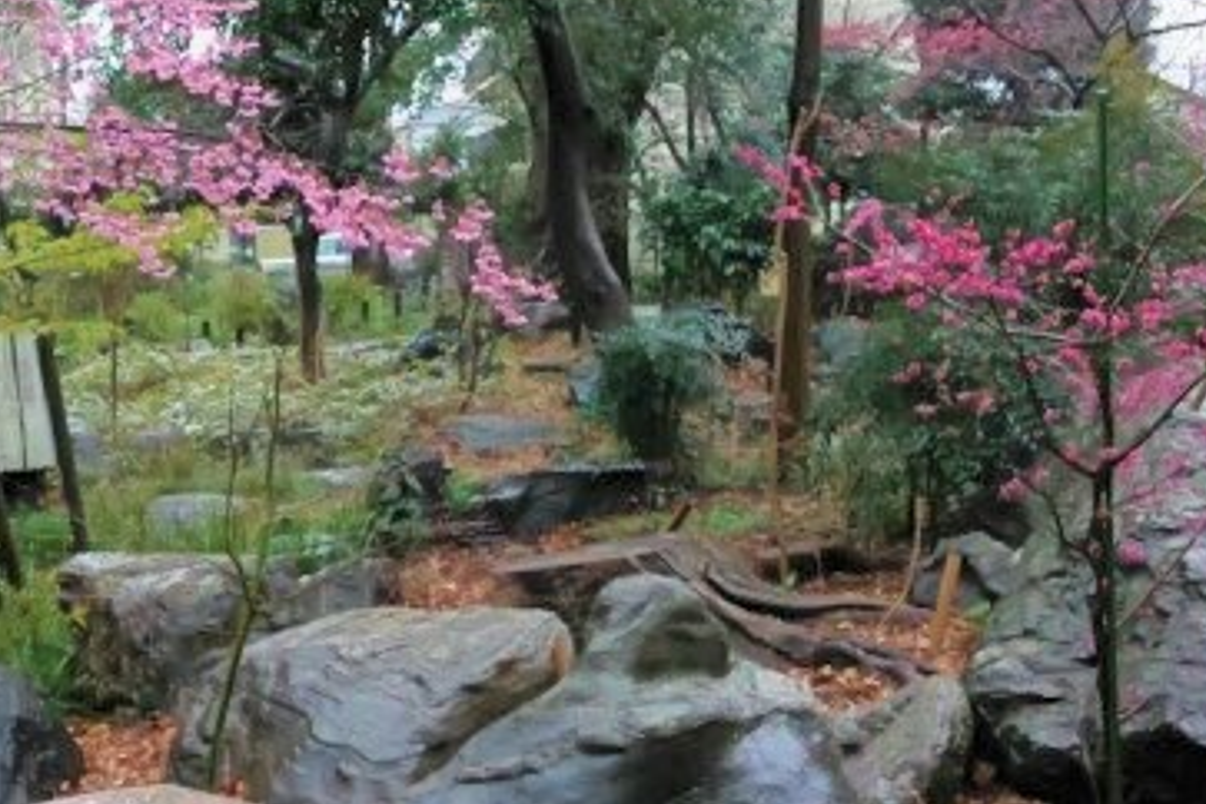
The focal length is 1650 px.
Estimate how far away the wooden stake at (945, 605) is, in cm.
624.8
